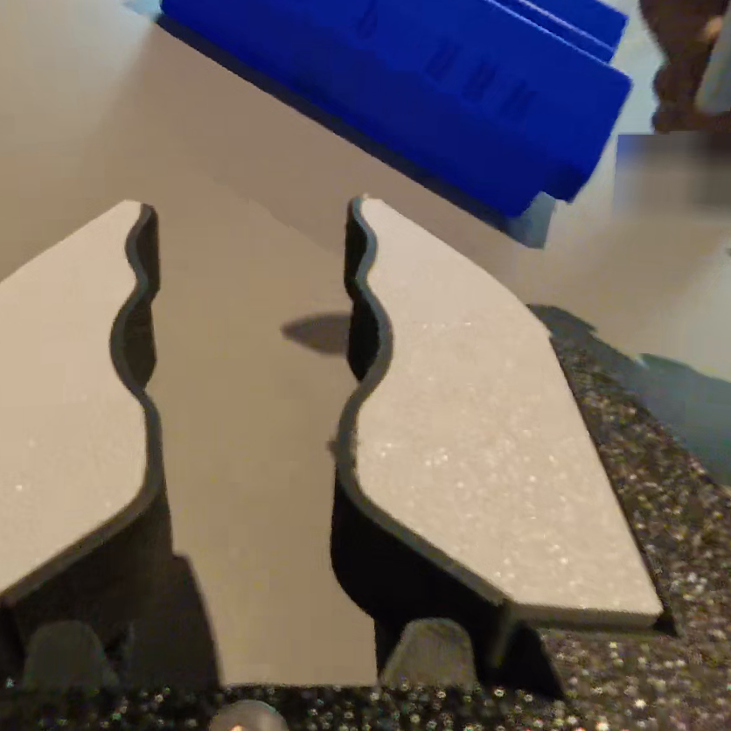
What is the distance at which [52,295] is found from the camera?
9.4 centimetres

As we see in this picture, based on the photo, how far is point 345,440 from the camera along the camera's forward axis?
8.3 cm

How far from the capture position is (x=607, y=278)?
0.442 metres

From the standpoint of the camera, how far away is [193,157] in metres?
0.320

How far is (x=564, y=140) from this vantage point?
1.288ft

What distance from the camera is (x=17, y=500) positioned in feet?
0.229

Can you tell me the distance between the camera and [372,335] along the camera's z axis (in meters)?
0.100

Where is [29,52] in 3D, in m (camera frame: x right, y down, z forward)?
(-0.171, -0.161, 0.314)

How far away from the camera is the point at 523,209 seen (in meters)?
0.430

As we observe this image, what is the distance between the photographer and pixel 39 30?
33.3 cm
